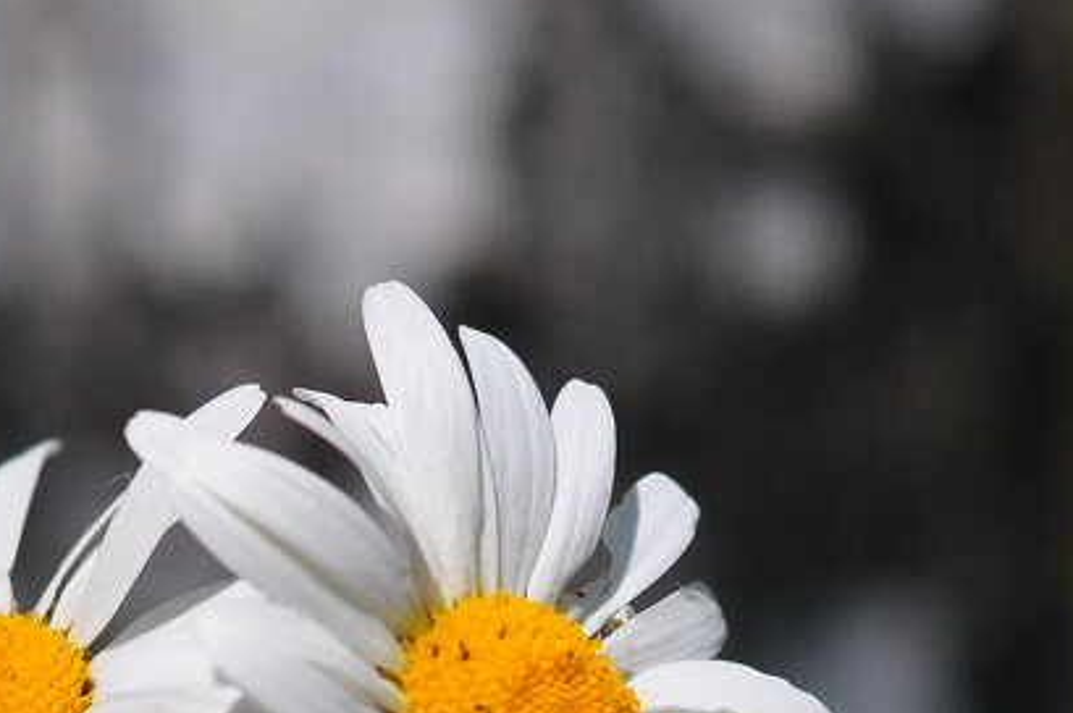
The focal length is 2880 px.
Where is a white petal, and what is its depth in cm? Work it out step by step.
Position in the image: (428, 431)
Edges: (397, 279), (465, 591)
Size in the image = sqrt((465 - 397)**2 + (591 - 279)**2) = 319 px
Physical size ~ 2.1 cm
Distance = focal length * physical size / size in the image = 2880 * 2.1 / 319 = 19.0 cm
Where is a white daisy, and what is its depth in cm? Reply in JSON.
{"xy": [507, 711], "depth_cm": 18.2}
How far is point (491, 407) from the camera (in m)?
0.19
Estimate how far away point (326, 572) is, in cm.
18.0
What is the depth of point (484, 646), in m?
0.18
